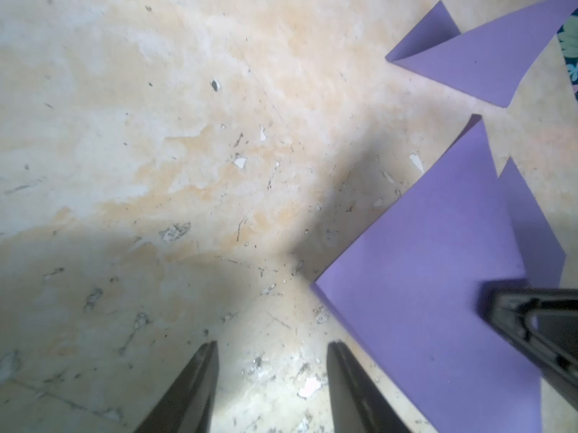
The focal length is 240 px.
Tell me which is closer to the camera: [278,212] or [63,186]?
[63,186]

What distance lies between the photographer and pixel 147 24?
0.447ft

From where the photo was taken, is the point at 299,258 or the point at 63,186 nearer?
the point at 63,186

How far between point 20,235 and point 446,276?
7.98 inches

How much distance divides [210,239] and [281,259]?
1.75 inches

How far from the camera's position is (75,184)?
10.9 cm

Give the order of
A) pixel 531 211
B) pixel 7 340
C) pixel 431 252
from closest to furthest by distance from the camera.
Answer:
pixel 7 340, pixel 431 252, pixel 531 211

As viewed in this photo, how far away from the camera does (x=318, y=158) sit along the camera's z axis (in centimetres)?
17.4

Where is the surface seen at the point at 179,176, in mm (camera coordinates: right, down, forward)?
(-60, -20, 130)

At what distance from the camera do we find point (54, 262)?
0.330 ft

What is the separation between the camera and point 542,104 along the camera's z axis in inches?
15.52

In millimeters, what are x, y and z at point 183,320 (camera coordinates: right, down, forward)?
(-53, 49, 119)

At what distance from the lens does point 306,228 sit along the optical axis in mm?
160

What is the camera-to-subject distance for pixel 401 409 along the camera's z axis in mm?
169

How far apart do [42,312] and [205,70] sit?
0.14m

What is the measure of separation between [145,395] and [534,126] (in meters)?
0.53

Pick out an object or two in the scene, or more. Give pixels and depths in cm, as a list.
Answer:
- folded purple triangle (485, 56): 24.2 cm

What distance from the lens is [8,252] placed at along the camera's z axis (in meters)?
0.10
